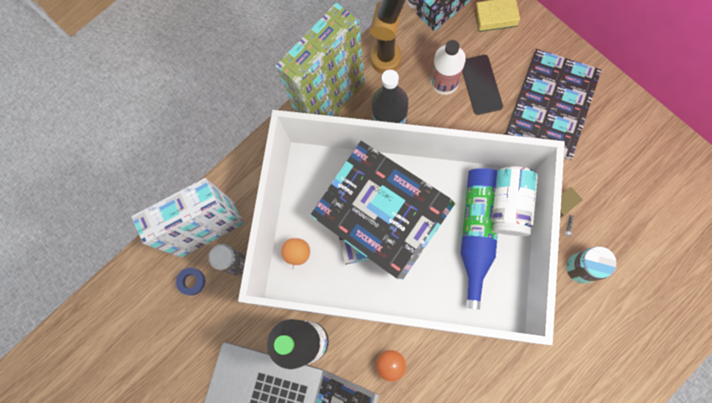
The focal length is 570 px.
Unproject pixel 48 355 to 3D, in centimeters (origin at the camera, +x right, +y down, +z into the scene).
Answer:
(-69.0, 34.5, 127.0)

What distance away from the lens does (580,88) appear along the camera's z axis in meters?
1.326

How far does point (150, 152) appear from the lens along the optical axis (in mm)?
2222

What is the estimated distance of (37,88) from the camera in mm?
2312

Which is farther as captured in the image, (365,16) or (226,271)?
(365,16)

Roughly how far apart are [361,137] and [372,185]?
134mm

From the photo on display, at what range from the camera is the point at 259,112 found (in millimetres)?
2233

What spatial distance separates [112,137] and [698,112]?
199.1 centimetres

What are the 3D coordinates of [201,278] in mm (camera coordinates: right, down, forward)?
(-345, 172, 1270)

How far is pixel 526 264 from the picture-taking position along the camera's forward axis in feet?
4.109

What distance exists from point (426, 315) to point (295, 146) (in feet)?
1.624

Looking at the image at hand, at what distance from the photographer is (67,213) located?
2.184m

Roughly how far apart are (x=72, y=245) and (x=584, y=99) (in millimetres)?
1859

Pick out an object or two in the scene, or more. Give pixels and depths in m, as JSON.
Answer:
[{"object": "box", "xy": [188, 219], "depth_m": 1.105}, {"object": "sponge", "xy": [496, 14], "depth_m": 1.358}, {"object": "bottle", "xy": [390, 101], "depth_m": 1.112}]

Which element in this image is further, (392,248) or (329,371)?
(329,371)

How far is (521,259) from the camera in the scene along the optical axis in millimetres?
1256

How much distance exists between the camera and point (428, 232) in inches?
44.12
